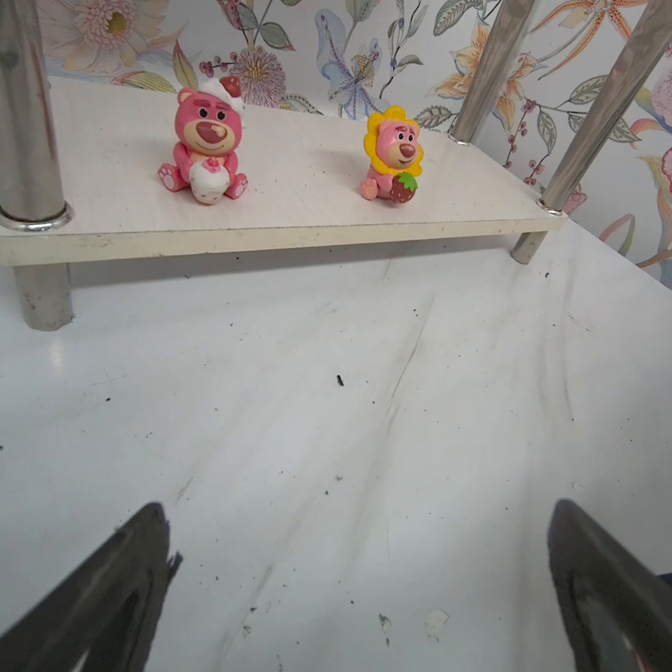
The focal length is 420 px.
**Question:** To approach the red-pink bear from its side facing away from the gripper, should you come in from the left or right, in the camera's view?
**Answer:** Left.

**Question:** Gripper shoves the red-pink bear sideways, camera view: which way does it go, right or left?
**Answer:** Left.

